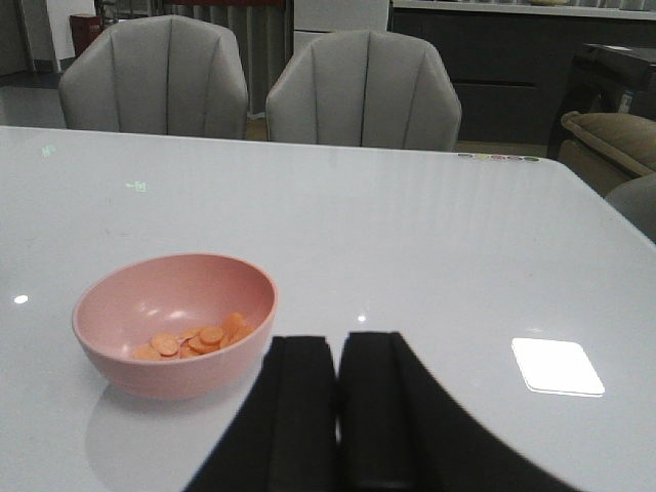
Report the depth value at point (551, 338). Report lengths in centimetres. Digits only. 42.9
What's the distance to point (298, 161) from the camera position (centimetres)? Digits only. 82.7
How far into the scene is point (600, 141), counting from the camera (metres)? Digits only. 1.430
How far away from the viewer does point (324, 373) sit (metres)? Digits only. 0.099
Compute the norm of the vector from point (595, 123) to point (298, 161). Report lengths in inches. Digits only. 43.0
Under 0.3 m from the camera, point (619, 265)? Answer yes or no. no
